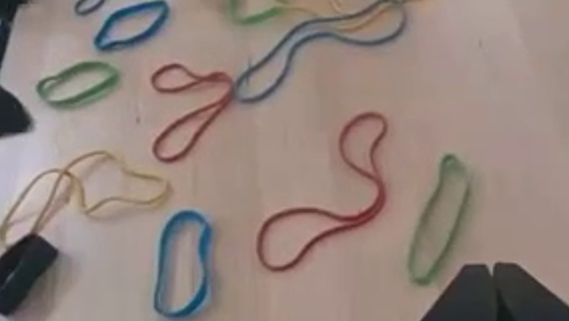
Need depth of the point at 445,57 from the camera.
roughly 42.6 centimetres
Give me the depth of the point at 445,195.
roughly 36.2 centimetres
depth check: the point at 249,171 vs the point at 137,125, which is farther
the point at 137,125
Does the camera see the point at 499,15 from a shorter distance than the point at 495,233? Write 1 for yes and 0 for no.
0
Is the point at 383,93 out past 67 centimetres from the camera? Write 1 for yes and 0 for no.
0
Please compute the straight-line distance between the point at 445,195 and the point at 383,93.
roughly 9.7 centimetres
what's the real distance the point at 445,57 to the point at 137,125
roughly 23.1 centimetres
